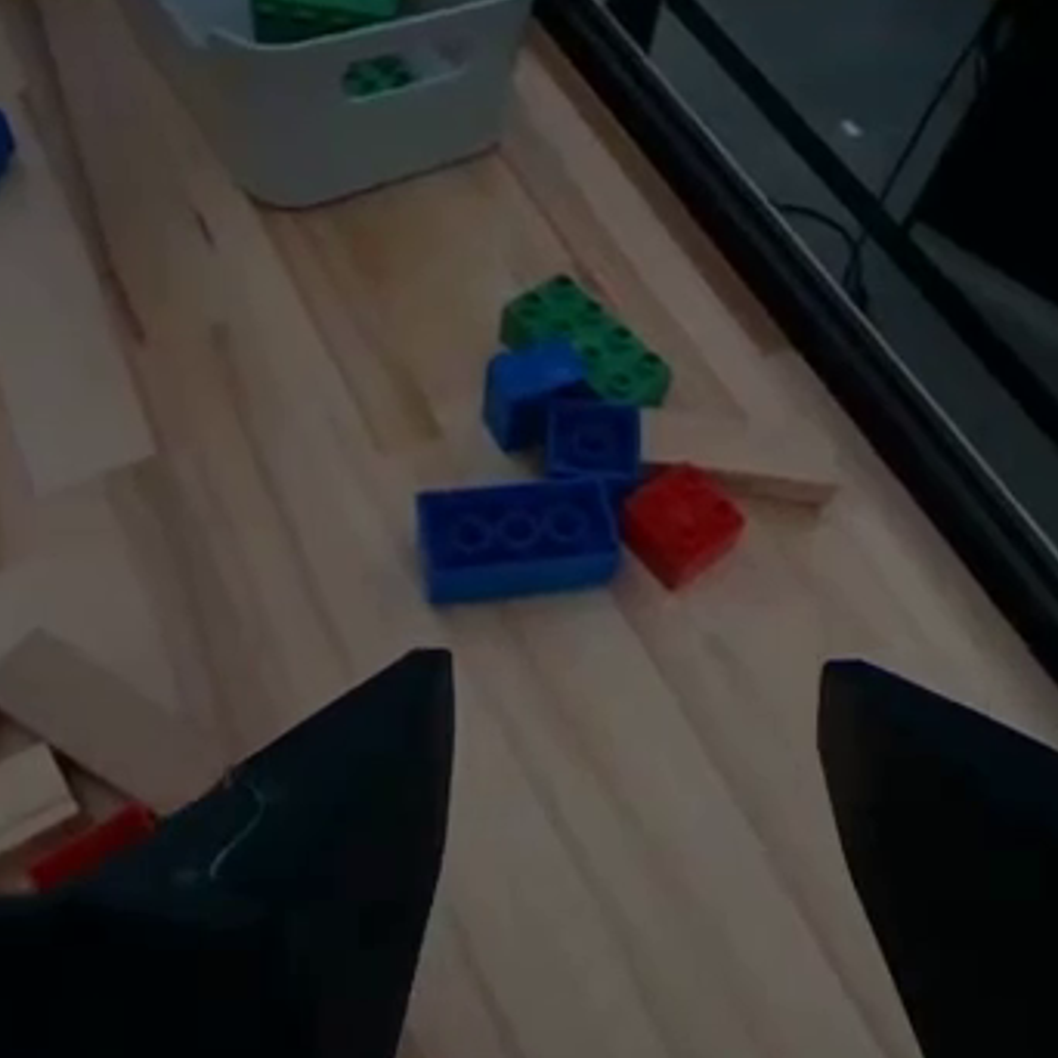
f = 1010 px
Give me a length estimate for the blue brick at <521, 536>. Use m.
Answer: 0.065 meters
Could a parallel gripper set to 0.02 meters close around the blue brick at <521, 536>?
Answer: no
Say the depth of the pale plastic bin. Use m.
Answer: 0.393 meters
